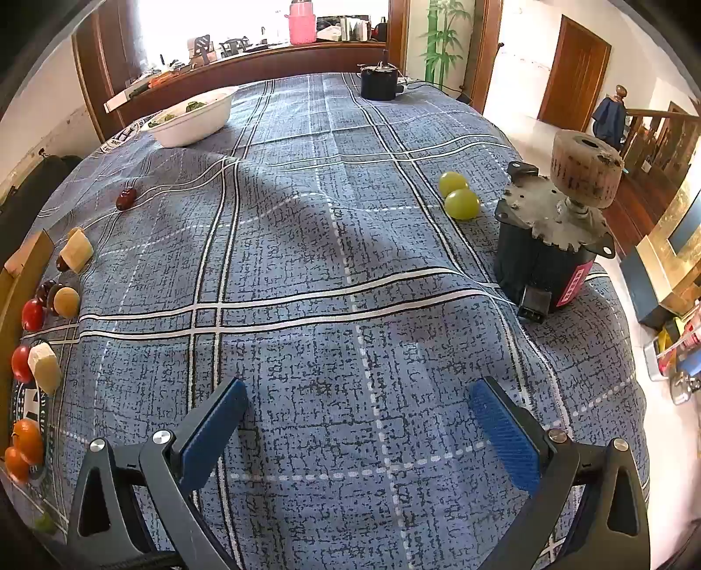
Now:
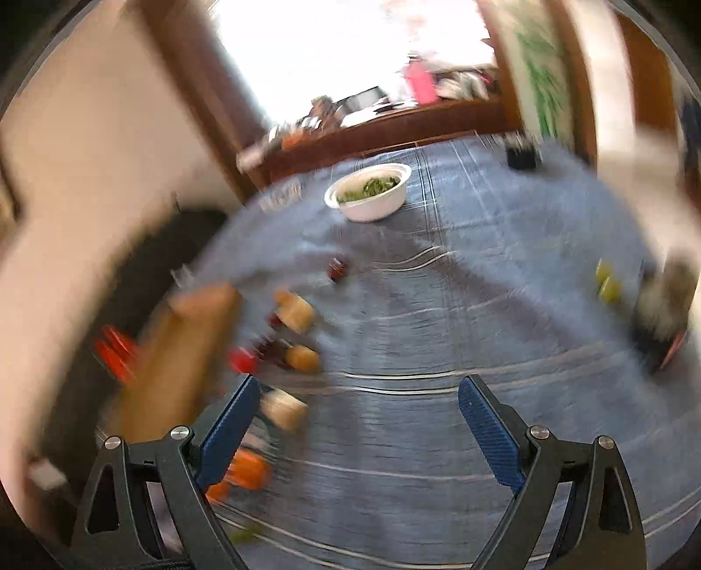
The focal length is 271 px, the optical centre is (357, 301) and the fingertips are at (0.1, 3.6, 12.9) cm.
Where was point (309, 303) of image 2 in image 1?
[89, 237]
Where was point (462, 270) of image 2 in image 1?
[241, 180]
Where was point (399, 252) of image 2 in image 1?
[190, 172]
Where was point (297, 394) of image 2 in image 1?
[60, 346]
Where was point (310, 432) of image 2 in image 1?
[64, 393]
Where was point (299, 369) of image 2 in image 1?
[62, 314]
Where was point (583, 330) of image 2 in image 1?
[402, 248]
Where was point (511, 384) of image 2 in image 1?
[266, 329]
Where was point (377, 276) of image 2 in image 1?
[159, 198]
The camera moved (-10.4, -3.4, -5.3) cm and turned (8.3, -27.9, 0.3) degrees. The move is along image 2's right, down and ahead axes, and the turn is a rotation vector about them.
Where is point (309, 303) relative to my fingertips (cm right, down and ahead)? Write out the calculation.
Match in image 1: (89, 237)
Lens distortion: too large to triangulate
Estimated depth ~ 35.2 cm
Right of the camera = (x - centre x) * depth / focal length = (309 - 357) * 35.2 / 271 = -6.2 cm
Down from the camera = (y - centre y) * depth / focal length = (303 - 301) * 35.2 / 271 = 0.3 cm
From the fingertips = (right, down, depth) - fingertips = (-6.2, 0.3, 35.2) - (0.1, 3.6, 12.9) = (-6.3, -3.3, 22.3) cm
Between the fingers? no
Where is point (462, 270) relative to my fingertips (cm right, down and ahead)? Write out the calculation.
Match in image 1: (241, 180)
Lens distortion: too large to triangulate
Estimated depth ~ 27.7 cm
Right of the camera ~ 11.4 cm
Down from the camera ~ -3.4 cm
From the fingertips = (right, down, depth) - fingertips = (11.4, -3.4, 27.7) - (0.1, 3.6, 12.9) = (11.3, -7.0, 14.8) cm
Between the fingers? no
